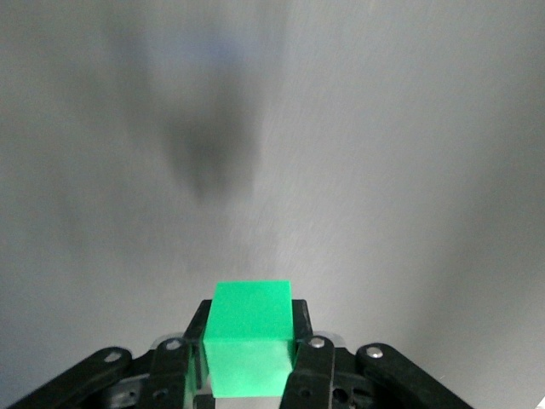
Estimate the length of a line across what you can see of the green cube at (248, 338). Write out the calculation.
Physical span ≈ 3.4 cm
Endpoints: (203, 338), (293, 338)
Span in the image = 293 − 203 = 90 px
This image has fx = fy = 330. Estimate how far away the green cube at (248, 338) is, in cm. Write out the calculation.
Distance from the camera = focal length × physical span ÷ span in the image = 330 × 3.4 ÷ 90 = 12.5 cm
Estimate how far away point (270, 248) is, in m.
0.237
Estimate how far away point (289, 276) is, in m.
0.252
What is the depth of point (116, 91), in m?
0.174
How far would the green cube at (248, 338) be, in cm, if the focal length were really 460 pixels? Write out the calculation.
Distance from the camera = focal length × physical span ÷ span in the image = 460 × 3.4 ÷ 90 = 17.4 cm
